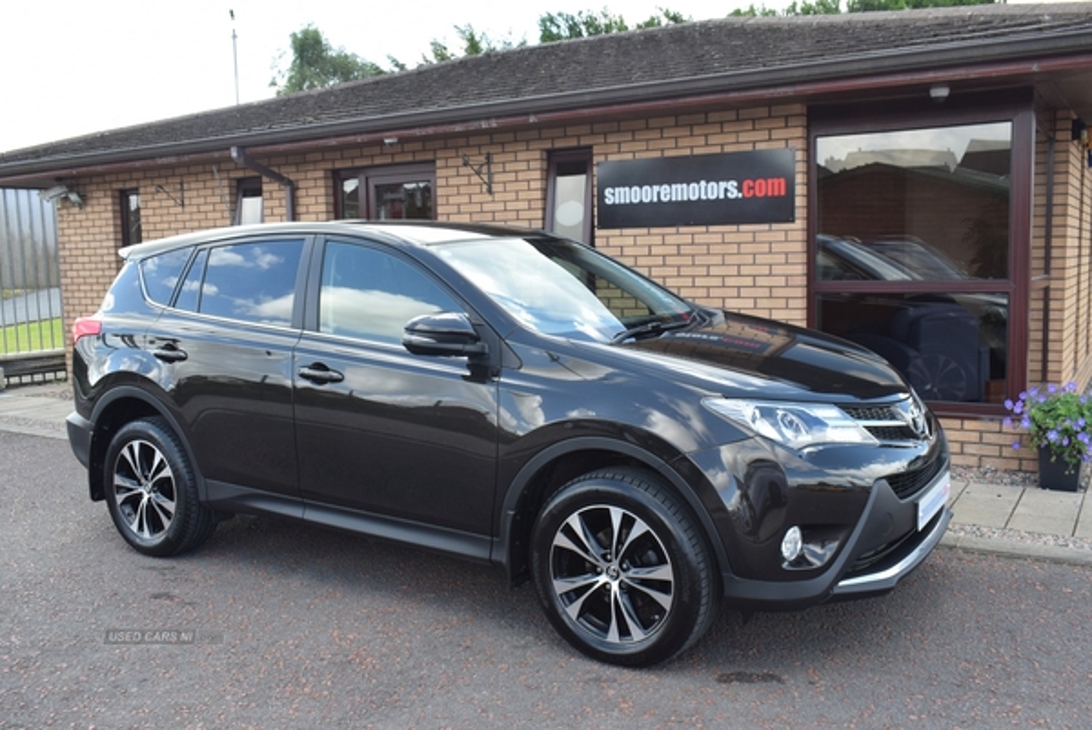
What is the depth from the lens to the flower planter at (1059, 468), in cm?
607.4
